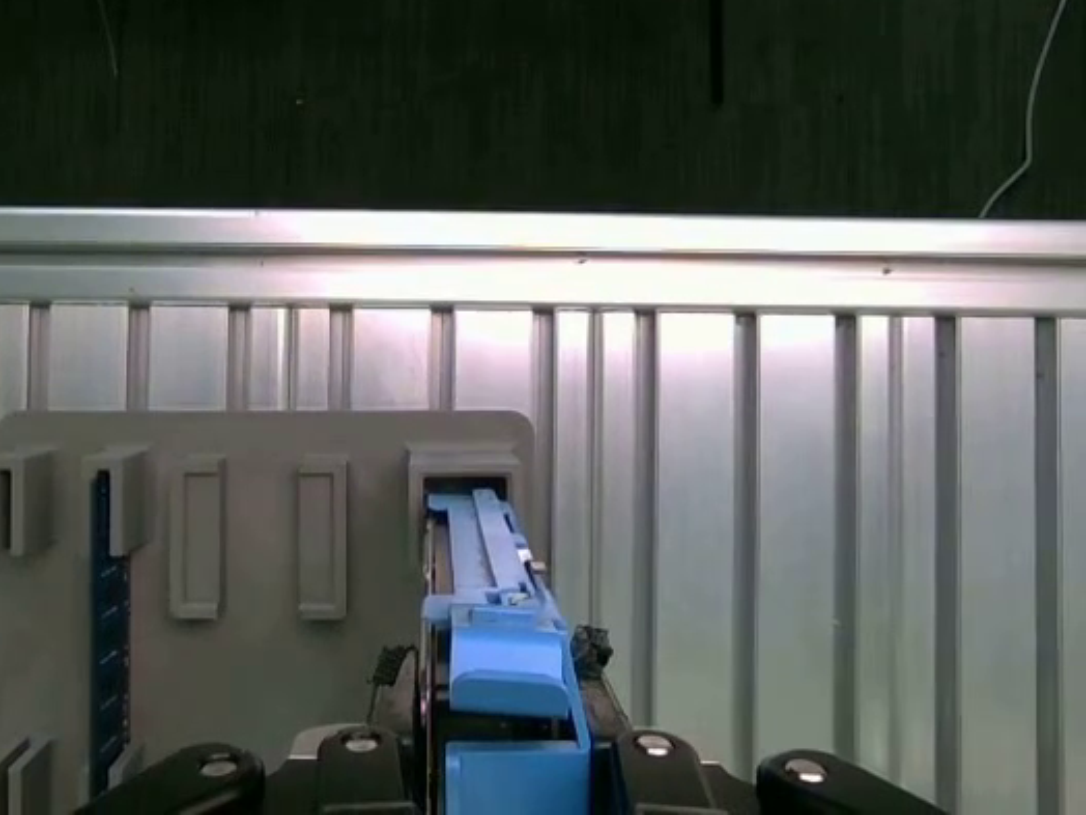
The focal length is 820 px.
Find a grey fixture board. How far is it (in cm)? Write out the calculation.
Pixel: (266, 529)
Endpoints: (266, 413), (266, 762)
Size in the image = 762 - 413 = 349 px
Actual size ~ 13.1 cm
Depth = focal length * actual size / size in the image = 820 * 13.1 / 349 = 30.8 cm
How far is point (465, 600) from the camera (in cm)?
16.3
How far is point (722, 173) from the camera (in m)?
1.100
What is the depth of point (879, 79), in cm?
110.2
